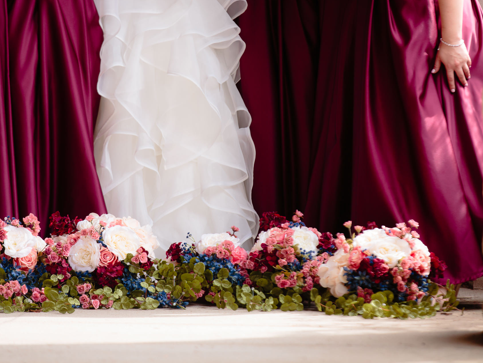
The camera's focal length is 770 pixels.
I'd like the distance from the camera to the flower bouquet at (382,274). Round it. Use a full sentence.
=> From where the picture was taken, the flower bouquet at (382,274) is about 7ft away.
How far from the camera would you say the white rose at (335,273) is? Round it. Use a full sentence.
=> Seen from the camera, the white rose at (335,273) lies at a depth of 8ft.
